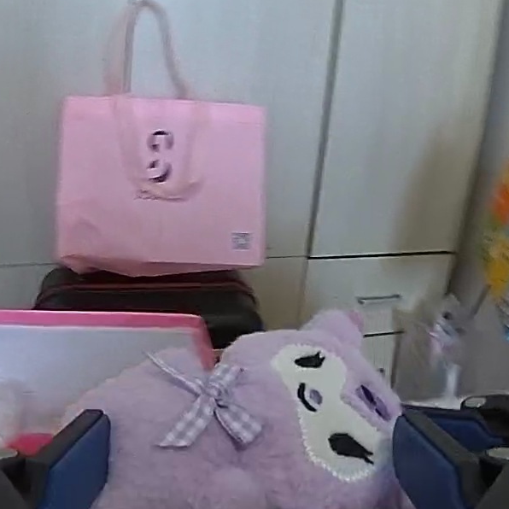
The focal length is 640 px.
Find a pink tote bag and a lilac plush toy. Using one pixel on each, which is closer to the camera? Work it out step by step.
Pink tote bag: pixel (158, 179), depth ≈ 94.9 cm
Lilac plush toy: pixel (286, 426), depth ≈ 14.7 cm
Compare the depths: 14.7 < 94.9
Answer: lilac plush toy
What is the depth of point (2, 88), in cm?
92.9
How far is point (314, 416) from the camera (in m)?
0.151
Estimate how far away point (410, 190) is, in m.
1.223
